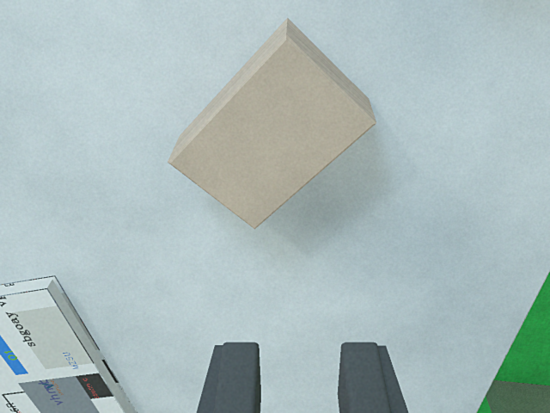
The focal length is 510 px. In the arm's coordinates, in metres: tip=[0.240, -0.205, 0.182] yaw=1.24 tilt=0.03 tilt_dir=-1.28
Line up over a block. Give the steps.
Block: at (272, 127)
Spot straight below the gripper: (298, 165)
Gap right in the image ≈ -0.010 m
Gap up in the image ≈ 0.018 m
Image right, in the arm's axes = (cos(yaw), sin(yaw)) = (cos(1.24), sin(1.24)) = (0.325, 0.946)
Image up, in the arm's axes = (-sin(yaw), cos(yaw)) = (-0.946, 0.325)
Move = gap right * image right + gap up * image up = -0.010 * (0.325, 0.946) + 0.018 * (-0.946, 0.325) = (-0.020, -0.004) m
New position = tip + move = (0.240, -0.205) + (-0.020, -0.004) = (0.220, -0.209) m
Length of the move = sqrt((-0.020)^2 + (-0.004)^2) = 0.02040 m
Lined up before moving (within 0.02 m)? 0.02040 >= 0.02, so no
